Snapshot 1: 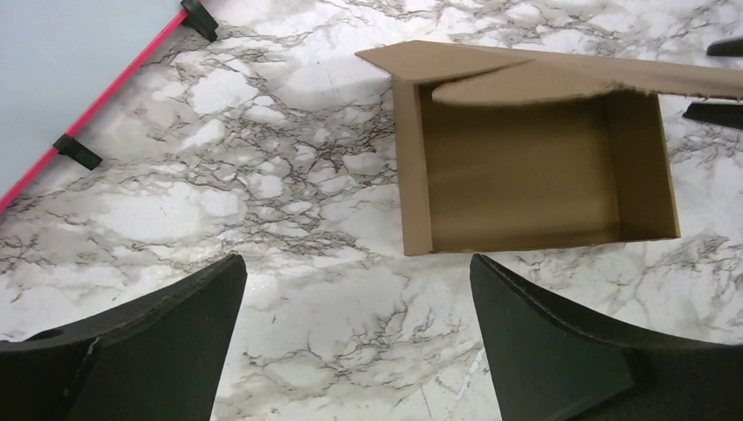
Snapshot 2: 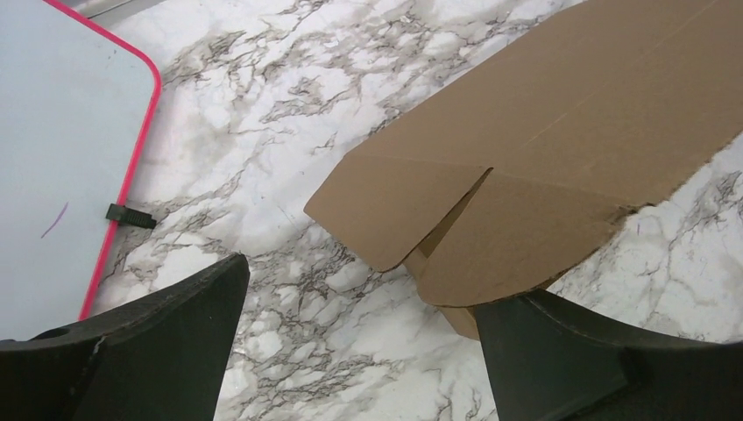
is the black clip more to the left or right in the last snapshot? left
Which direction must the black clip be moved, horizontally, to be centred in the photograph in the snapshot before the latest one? right
